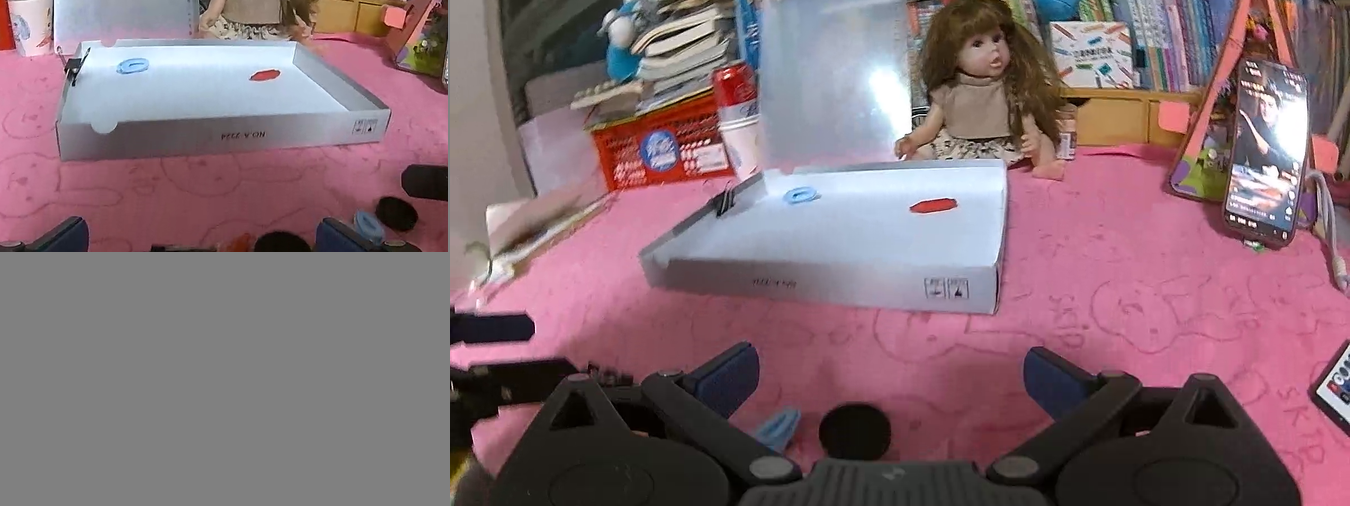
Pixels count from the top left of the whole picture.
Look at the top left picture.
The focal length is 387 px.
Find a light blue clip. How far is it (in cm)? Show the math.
Position in the image: (132, 67)
Endpoints: (116, 68), (149, 63)
Apparent size = √((149 - 116)² + (68 - 63)²) = 33 px
Physical size ≈ 4.0 cm
Depth = focal length · physical size / apparent size = 387 · 4.0 / 33 = 46.9 cm
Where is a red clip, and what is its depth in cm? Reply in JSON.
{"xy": [265, 74], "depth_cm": 47.1}
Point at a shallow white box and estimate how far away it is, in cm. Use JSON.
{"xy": [222, 138], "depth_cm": 30.9}
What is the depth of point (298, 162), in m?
0.31
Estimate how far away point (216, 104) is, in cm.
40.0
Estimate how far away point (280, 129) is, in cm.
31.7
